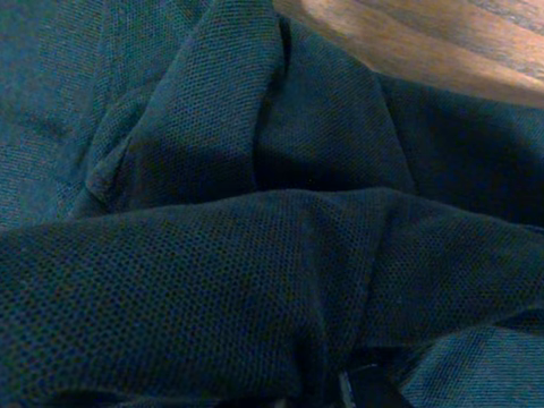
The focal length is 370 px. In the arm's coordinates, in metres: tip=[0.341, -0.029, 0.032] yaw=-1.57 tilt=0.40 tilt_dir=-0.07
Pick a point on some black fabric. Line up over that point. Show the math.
Black fabric: at (244, 210)
Going straight down, the gripper lands at: (309, 334)
Error right in the picture ≈ -0.014 m
Error up in the picture ≈ 0.034 m
Picture right, in the arm's axes = (cos(yaw), sin(yaw)) = (cos(-1.57), sin(-1.57)) = (0.001, -1.000)
Picture up, in the arm's axes = (-sin(yaw), cos(yaw)) = (1.000, 0.001)
Move = error right * picture right + error up * picture up = -0.014 * (0.001, -1.000) + 0.034 * (1.000, 0.001) = (0.034, 0.014) m
New position = tip + move = (0.341, -0.029) + (0.034, 0.014) = (0.375, -0.015) m
Length of the move = sqrt(0.034^2 + 0.014^2) = 0.037 m
Lined up before the move (within 0.02 m)? 0.037 >= 0.02, so no
